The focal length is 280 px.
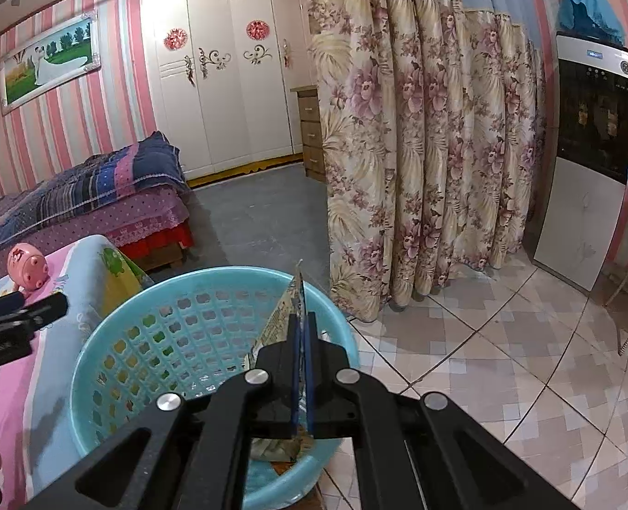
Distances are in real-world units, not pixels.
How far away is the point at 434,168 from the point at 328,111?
302 mm

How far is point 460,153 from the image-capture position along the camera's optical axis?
2.140 feet

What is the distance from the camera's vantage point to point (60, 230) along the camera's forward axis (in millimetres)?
830

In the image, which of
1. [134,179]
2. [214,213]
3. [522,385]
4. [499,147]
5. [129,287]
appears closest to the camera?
[129,287]

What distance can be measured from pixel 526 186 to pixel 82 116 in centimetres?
351.7

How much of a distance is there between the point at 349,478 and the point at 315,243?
103.4 centimetres

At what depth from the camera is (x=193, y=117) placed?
2.063 m

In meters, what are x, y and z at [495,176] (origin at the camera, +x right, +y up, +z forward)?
(0.580, 0.243, 0.743)

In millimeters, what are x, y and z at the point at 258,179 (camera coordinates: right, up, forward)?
(-468, 644, 2334)

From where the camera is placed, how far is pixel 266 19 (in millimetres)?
1925

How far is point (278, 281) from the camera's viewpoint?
274mm

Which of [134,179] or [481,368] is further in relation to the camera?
[134,179]

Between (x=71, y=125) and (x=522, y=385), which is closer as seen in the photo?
(x=522, y=385)

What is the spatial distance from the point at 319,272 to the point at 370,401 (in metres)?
1.088

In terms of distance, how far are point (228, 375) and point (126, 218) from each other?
0.955m

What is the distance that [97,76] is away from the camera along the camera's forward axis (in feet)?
5.908

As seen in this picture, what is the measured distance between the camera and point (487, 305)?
0.858 meters

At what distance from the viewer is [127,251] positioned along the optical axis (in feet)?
3.380

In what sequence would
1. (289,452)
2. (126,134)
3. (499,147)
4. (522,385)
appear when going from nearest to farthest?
(289,452)
(522,385)
(499,147)
(126,134)

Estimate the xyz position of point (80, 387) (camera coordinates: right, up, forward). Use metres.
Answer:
(-0.197, -0.117, 0.160)

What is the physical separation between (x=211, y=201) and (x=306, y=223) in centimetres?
88.5

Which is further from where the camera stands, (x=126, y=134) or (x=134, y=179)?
(x=126, y=134)

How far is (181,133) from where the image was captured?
2.075 m
